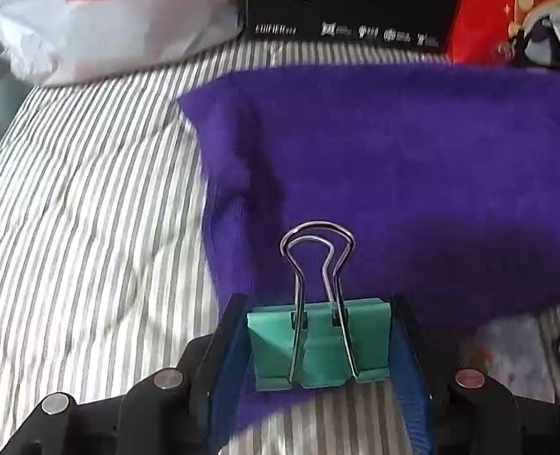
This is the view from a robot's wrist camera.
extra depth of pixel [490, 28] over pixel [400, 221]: 73 mm
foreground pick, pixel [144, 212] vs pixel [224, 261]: Pixel [224, 261]
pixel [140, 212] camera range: 244 mm
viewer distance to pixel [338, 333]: 108 mm
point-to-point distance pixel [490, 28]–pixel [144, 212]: 356 mm
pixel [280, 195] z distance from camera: 244 mm
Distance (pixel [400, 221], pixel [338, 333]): 144 mm
